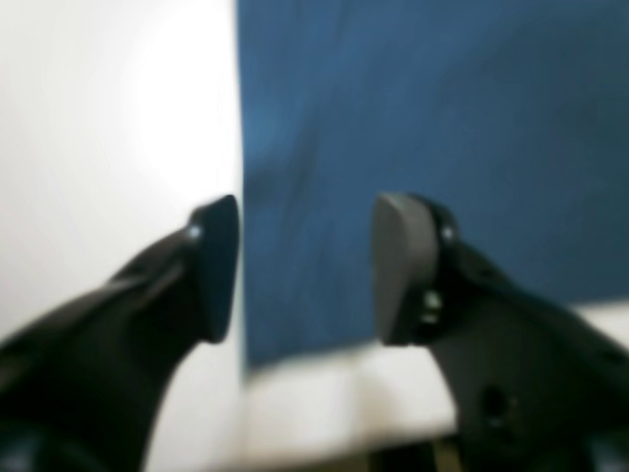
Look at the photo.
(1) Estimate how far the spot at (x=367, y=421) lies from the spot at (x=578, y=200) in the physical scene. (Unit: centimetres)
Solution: distance from the spot at (x=578, y=200) to the spot at (x=367, y=421) is roughly 18.9 cm
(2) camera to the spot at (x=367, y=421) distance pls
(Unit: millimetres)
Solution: Relative to the camera, the spot at (x=367, y=421) sits at a depth of 189 mm.
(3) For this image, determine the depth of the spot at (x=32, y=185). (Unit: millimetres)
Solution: Looking through the camera, the spot at (x=32, y=185) is about 189 mm away.
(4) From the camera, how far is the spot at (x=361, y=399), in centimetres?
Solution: In camera coordinates, the spot at (x=361, y=399) has a depth of 19.0 cm.
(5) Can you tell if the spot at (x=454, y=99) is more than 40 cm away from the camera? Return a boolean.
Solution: false
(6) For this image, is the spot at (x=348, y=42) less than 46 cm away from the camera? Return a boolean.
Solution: true
